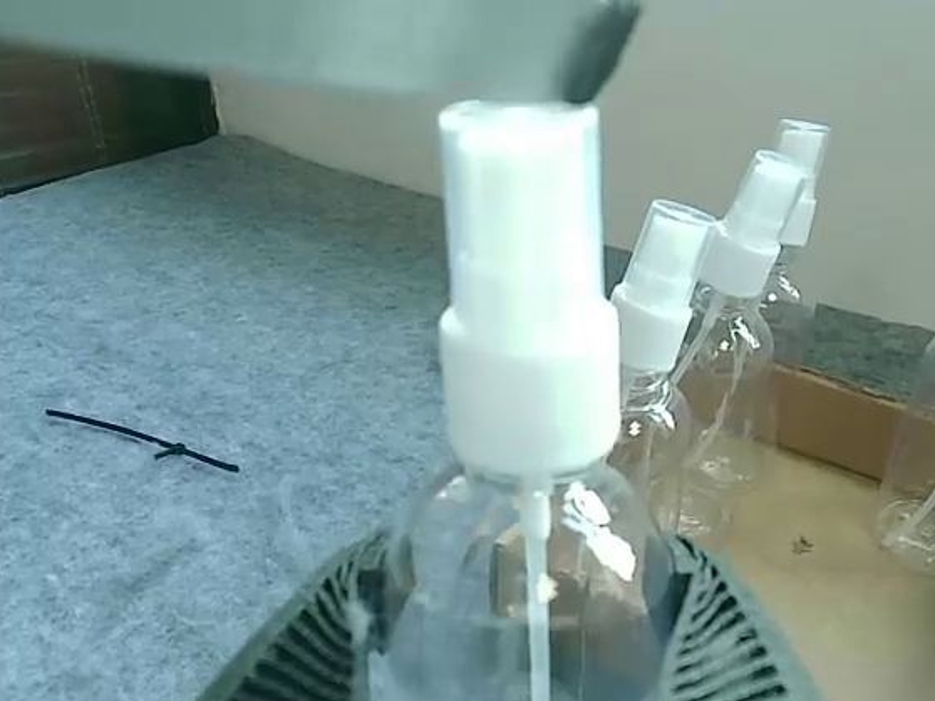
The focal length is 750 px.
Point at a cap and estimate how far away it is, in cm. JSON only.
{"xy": [650, 301], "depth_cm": 19.3}
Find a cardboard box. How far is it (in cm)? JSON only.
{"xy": [914, 658], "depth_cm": 25.4}
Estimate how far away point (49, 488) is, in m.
0.314
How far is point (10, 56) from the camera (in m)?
0.563
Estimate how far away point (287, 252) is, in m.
0.508
